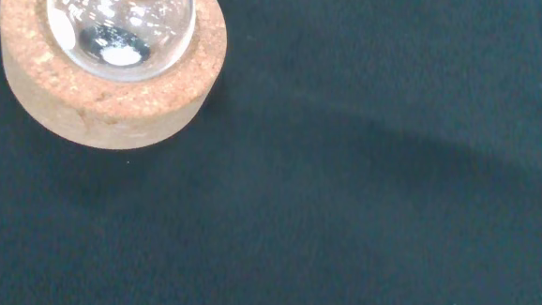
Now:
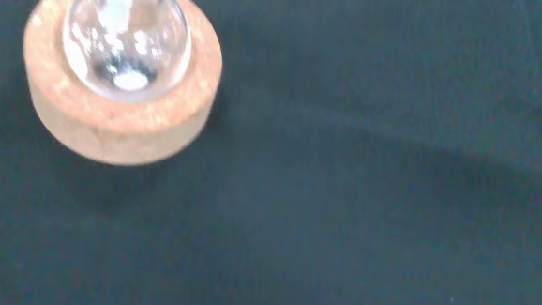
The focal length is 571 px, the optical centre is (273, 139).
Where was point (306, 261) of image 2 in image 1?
[305, 262]
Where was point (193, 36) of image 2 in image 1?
[197, 11]
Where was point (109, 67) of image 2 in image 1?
[98, 39]
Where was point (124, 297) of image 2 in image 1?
[107, 301]
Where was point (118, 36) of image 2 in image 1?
[112, 5]
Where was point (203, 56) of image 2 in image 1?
[207, 34]
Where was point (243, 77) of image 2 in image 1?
[242, 56]
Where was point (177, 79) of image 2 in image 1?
[177, 58]
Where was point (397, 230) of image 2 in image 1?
[400, 231]
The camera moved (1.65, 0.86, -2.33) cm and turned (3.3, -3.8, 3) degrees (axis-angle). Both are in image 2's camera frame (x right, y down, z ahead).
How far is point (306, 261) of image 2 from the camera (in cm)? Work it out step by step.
In image 1: (305, 262)
Lens distortion: small
Corrected for the turn = (305, 262) rotated by (-3.3, 3.8, -3) degrees = (351, 295)
Shift in x = 351 − 306 = 45 px
Pixels from centre = 351 − 273 = 78 px
Depth = (focal length × move right − pixels from centre × move ahead) ÷ shift = (571 × 1.65 − 78 × (-2.33)) ÷ 45 = (942.15 − (-181.74)) ÷ 45 = 1123.89 ÷ 45 = 25.0 cm
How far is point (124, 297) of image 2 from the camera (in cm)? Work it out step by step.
In image 1: (107, 301)
Lens distortion: small
Corrected for the turn = (107, 301) rotated by (-3.3, 3.8, -3) degrees = (154, 342)
Shift in y = 342 − 297 = 45 px
Pixels from centre = 342 − 139 = 203 px
Depth = (focal length × move down − pixels from centre × move ahead) ÷ shift = (571 × 0.86 − 203 × (-2.33)) ÷ 45 = (491.06 − (-472.99)) ÷ 45 = 964.05 ÷ 45 = 21.4 cm
